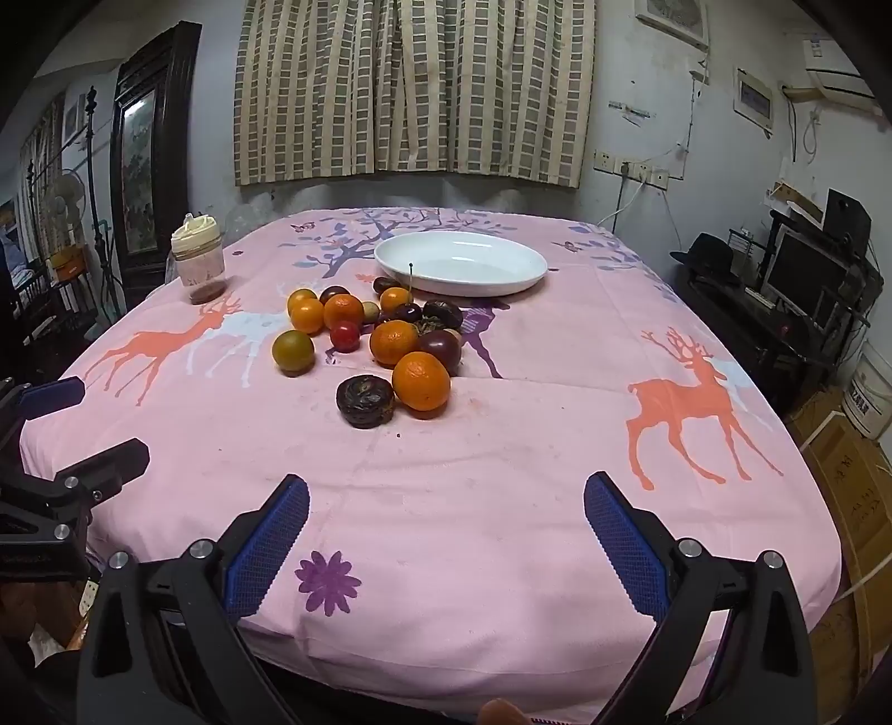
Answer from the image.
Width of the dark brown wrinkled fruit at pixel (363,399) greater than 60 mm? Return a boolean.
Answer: False
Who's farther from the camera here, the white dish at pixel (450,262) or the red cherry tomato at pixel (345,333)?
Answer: The white dish
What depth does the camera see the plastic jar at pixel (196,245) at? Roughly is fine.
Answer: 364 mm
